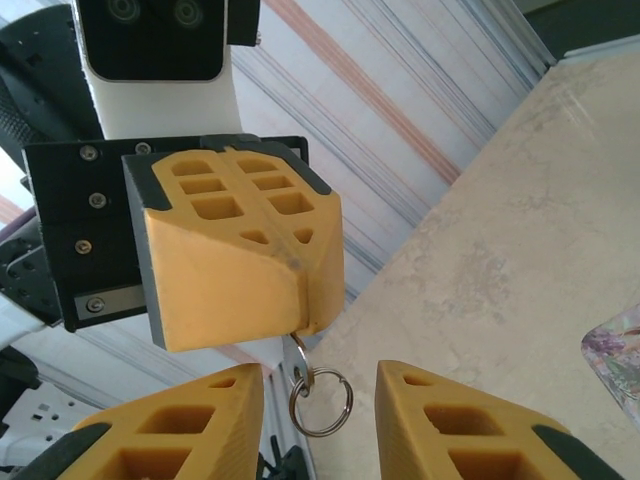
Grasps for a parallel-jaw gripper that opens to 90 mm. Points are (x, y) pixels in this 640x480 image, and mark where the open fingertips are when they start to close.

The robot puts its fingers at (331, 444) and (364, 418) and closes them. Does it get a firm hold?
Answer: Yes

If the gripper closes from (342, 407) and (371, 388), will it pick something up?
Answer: Yes

